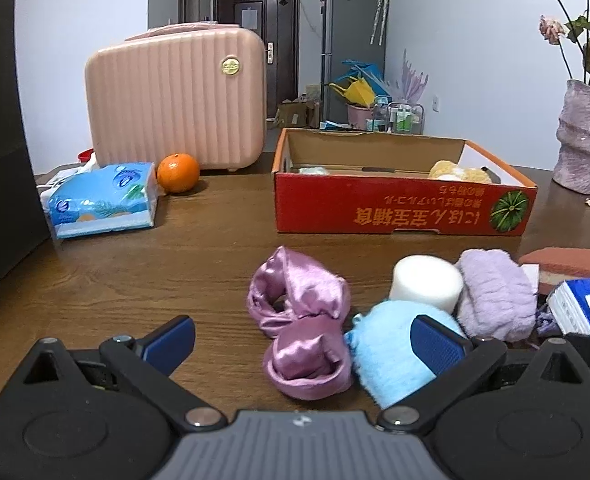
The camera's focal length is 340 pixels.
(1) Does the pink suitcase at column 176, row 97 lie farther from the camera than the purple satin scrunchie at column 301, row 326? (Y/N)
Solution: Y
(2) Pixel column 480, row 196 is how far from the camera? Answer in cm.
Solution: 34.6 cm
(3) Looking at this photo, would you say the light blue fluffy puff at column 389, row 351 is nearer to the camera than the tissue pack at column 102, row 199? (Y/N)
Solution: Y
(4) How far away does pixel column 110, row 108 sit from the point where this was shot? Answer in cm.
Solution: 46.3 cm
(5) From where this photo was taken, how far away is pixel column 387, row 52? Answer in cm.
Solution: 256.5 cm
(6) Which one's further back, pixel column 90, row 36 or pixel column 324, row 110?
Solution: pixel column 324, row 110
